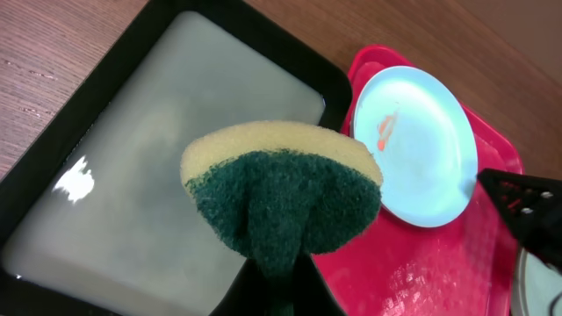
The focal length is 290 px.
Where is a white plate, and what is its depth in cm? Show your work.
Location: (413, 128)
Endpoints: (385, 69), (451, 220)
Span in pixels = sqrt((451 - 385)^2 + (220 - 69)^2) = 165 px
Actual span: about 18.6 cm
Depth = focal length * actual span / span in pixels = 290 * 18.6 / 165 = 32.7 cm
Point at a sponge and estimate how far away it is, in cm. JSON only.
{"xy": [282, 179], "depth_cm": 7.2}
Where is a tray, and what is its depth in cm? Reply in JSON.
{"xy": [408, 270], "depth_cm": 30.0}
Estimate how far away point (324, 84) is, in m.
0.290
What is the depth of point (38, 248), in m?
0.192
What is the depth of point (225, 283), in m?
0.231
